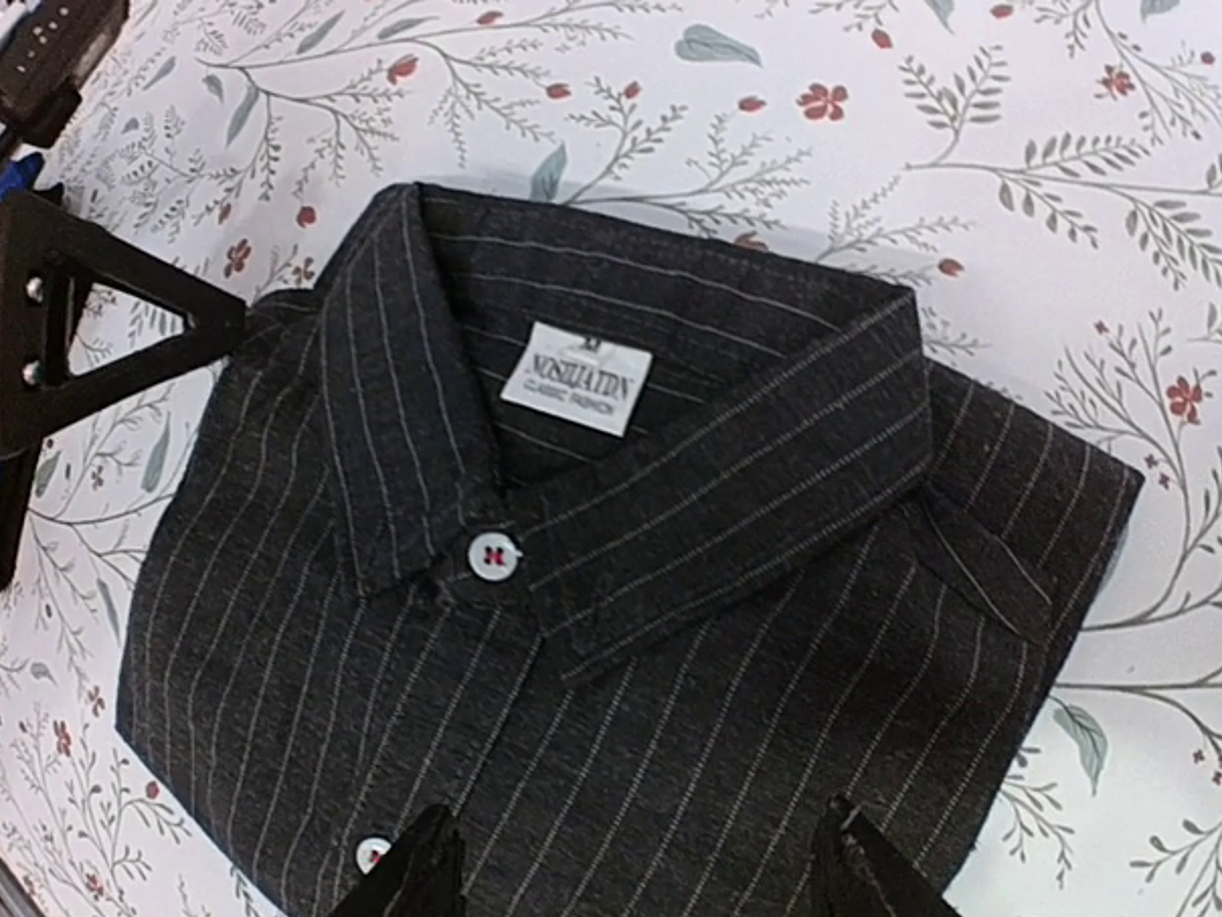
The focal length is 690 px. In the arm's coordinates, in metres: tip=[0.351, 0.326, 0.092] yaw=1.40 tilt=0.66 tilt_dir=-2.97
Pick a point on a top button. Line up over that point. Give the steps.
Top button: pixel (494, 555)
Where the gripper would land: (692, 762)
Offset right in the image: about -0.044 m
Offset up in the image: about 0.046 m
Image right, in the arm's axes = (cos(yaw), sin(yaw)) = (cos(1.40), sin(1.40)) = (0.170, 0.985)
Image up, in the arm's axes = (-sin(yaw), cos(yaw)) = (-0.985, 0.170)
Move = offset right * image right + offset up * image up = -0.044 * (0.170, 0.985) + 0.046 * (-0.985, 0.170) = (-0.053, -0.036) m
Target = tip + move = (0.351, 0.326) + (-0.053, -0.036) = (0.298, 0.290) m
Distance to move = sqrt((-0.053)^2 + (-0.036)^2) = 0.064 m
Lined up before moving (within 0.02 m)? 0.064 >= 0.02, so no
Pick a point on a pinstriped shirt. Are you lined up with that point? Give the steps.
Pinstriped shirt: pixel (781, 598)
Where the gripper would land: (692, 762)
Offset right in the image: about 0.019 m
Offset up in the image: about 0.035 m
Image right, in the arm's axes = (cos(yaw), sin(yaw)) = (cos(1.40), sin(1.40)) = (0.170, 0.985)
Image up, in the arm's axes = (-sin(yaw), cos(yaw)) = (-0.985, 0.170)
Move = offset right * image right + offset up * image up = 0.019 * (0.170, 0.985) + 0.035 * (-0.985, 0.170) = (-0.031, 0.025) m
Target = tip + move = (0.351, 0.326) + (-0.031, 0.025) = (0.320, 0.351) m
Distance to move = sqrt((-0.031)^2 + 0.025^2) = 0.040 m
Lined up (within 0.02 m)? 0.040 >= 0.02, so no
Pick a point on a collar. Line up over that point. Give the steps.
Collar: pixel (692, 515)
Where the gripper would land: (692, 762)
Offset right in the image: about 0.001 m
Offset up in the image: about 0.054 m
Image right, in the arm's axes = (cos(yaw), sin(yaw)) = (cos(1.40), sin(1.40)) = (0.170, 0.985)
Image up, in the arm's axes = (-sin(yaw), cos(yaw)) = (-0.985, 0.170)
Move = offset right * image right + offset up * image up = 0.001 * (0.170, 0.985) + 0.054 * (-0.985, 0.170) = (-0.053, 0.010) m
Target = tip + move = (0.351, 0.326) + (-0.053, 0.010) = (0.298, 0.336) m
Distance to move = sqrt((-0.053)^2 + 0.010^2) = 0.054 m
Lined up before moving (within 0.02 m)? 0.054 >= 0.02, so no
